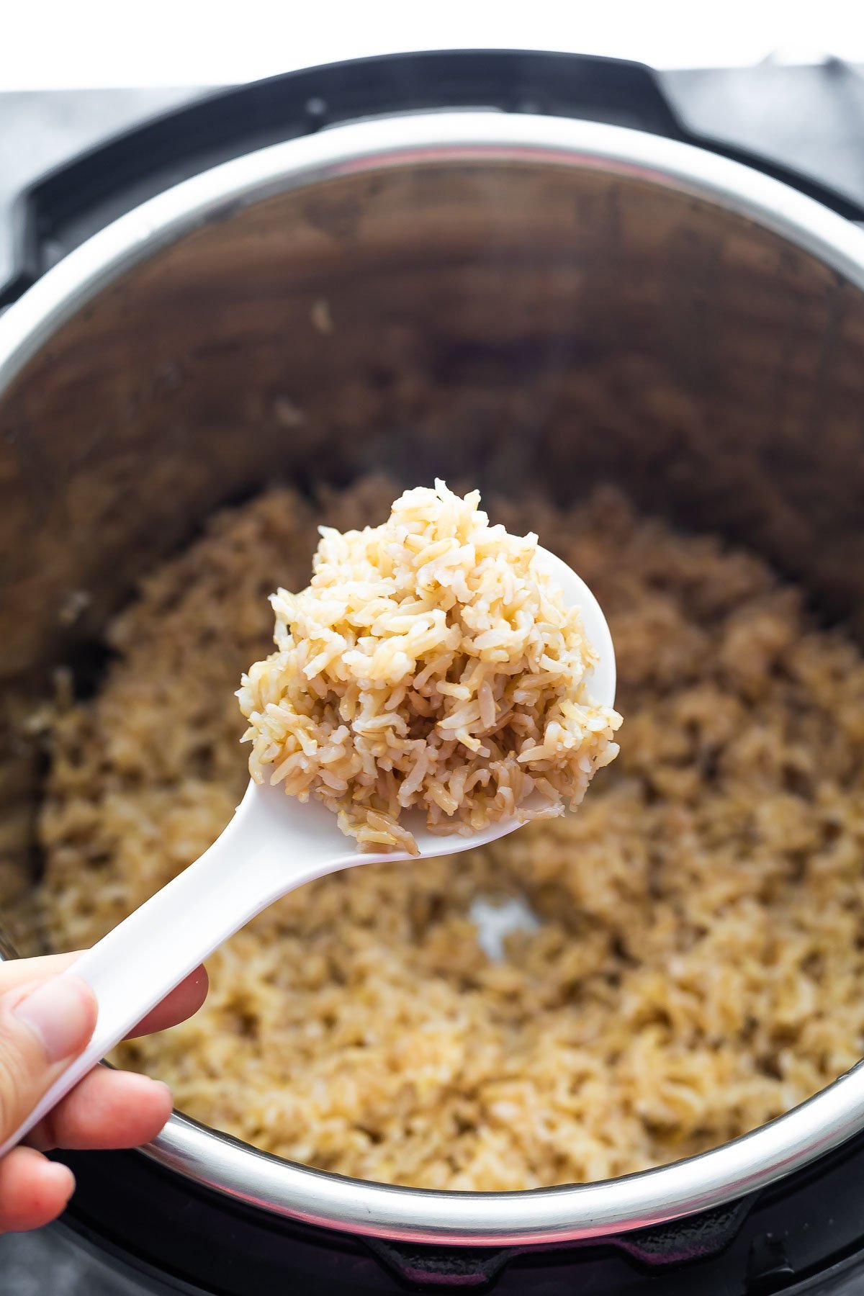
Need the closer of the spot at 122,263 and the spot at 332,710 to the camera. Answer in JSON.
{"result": "spot at 332,710"}
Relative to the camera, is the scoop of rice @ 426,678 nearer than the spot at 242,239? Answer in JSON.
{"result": true}
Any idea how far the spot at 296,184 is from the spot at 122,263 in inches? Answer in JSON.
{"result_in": 1.8}
